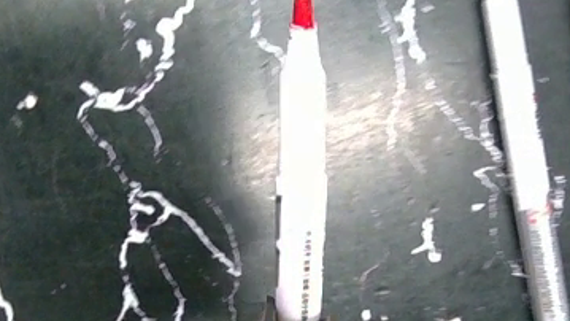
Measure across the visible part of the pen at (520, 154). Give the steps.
Physical span ≈ 1.2 cm
Edges: (506, 157), (544, 150)
Span in the image = √((544 − 506)² + (157 − 150)²) = 39 px
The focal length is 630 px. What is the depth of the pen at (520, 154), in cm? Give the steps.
Depth = focal length × physical span ÷ span in the image = 630 × 1.2 ÷ 39 = 19.4 cm
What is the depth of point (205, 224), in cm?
18.1
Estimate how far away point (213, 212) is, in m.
0.180
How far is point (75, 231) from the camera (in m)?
0.171
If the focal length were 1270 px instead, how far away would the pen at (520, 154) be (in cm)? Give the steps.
Depth = focal length × physical span ÷ span in the image = 1270 × 1.2 ÷ 39 = 39.1 cm
